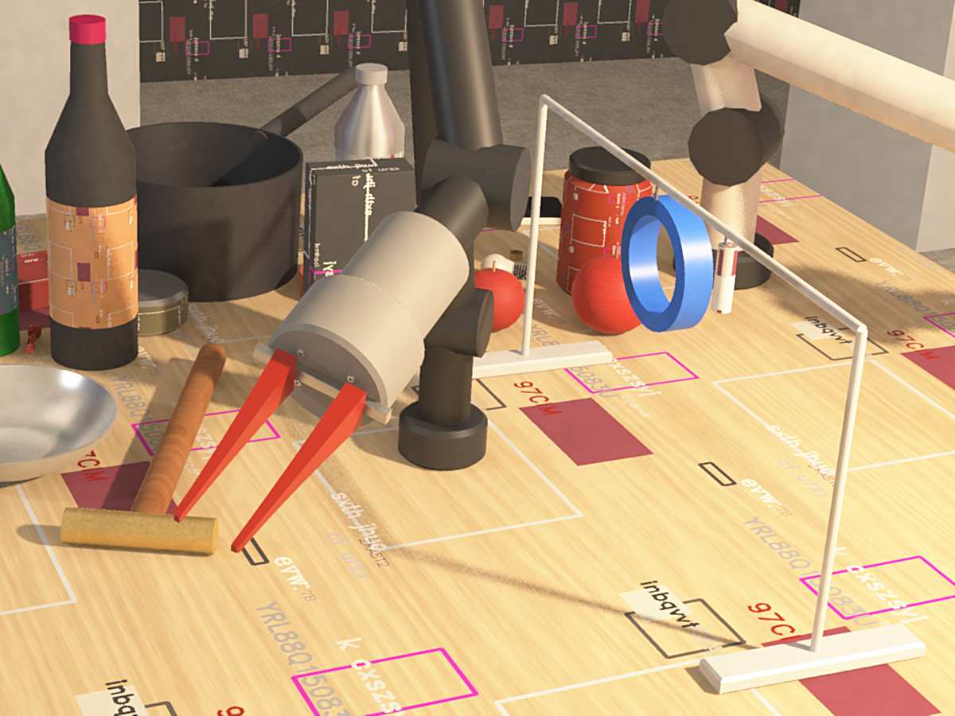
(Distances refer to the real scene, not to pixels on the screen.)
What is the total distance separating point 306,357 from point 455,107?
21.4cm

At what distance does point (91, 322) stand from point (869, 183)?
9.320 ft

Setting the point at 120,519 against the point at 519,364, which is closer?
the point at 120,519

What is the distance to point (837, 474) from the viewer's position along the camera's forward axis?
51.43 inches

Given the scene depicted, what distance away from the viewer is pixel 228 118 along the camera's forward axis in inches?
186.64

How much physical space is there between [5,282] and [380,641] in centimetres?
56.0

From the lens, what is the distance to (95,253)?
1690 mm

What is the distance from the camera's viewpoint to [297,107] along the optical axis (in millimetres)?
2045

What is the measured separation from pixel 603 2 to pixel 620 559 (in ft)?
13.11

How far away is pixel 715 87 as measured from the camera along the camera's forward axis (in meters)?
1.93

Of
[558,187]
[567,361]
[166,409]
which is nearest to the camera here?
[166,409]

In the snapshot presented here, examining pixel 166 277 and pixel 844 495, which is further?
pixel 166 277

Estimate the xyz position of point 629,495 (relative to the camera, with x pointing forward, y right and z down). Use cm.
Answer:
(158.1, 12.0, 10.8)

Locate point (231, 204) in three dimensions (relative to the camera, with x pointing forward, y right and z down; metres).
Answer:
(1.852, -0.227, -0.142)

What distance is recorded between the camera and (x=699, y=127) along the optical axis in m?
1.94

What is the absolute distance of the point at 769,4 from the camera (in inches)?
216.65

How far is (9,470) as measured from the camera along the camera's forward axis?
4.899 feet
